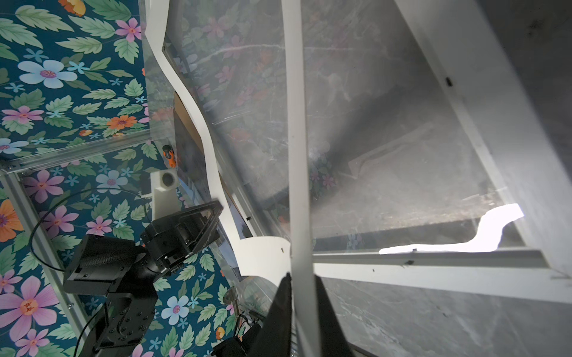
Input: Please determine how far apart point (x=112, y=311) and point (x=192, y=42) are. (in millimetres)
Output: Around 385 millimetres
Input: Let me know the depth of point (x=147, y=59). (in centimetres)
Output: Around 48.2 centimetres
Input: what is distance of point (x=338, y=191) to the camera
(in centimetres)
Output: Around 20.2 centimetres
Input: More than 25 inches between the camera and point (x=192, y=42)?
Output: No
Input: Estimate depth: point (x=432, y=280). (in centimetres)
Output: Around 15.7 centimetres
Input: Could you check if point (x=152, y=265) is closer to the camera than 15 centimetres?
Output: No
